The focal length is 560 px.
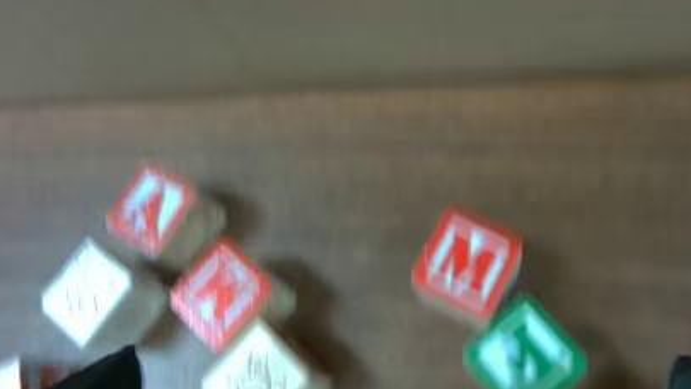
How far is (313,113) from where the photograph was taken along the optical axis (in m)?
0.265

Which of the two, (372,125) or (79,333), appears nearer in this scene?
(79,333)

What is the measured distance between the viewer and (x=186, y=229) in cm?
23.2

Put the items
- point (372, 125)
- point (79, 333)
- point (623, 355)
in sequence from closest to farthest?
1. point (623, 355)
2. point (79, 333)
3. point (372, 125)

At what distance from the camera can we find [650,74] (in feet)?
0.749

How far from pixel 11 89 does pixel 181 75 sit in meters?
0.099

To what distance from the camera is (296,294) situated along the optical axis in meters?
0.235

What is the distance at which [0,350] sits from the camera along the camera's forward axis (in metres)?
0.263

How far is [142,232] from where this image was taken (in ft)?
0.755

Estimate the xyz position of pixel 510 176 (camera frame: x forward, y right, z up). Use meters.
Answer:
(0.229, 0.071, 0.008)

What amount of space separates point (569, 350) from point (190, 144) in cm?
19.4

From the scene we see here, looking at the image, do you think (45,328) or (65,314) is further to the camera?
(45,328)

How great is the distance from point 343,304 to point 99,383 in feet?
0.481

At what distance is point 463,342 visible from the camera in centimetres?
21.1

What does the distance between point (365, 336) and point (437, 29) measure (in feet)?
0.417

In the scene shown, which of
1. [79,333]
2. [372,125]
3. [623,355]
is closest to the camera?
[623,355]

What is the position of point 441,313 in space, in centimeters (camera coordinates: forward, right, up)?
(21.7, 3.8, -4.7)

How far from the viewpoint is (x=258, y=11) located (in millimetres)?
223

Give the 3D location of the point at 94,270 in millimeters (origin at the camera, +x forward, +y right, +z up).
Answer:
(230, -98, -30)

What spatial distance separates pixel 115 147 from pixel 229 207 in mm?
74

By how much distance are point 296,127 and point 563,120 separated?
0.122 metres

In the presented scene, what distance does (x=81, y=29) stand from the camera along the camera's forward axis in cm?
24.8

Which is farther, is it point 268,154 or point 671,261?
point 268,154
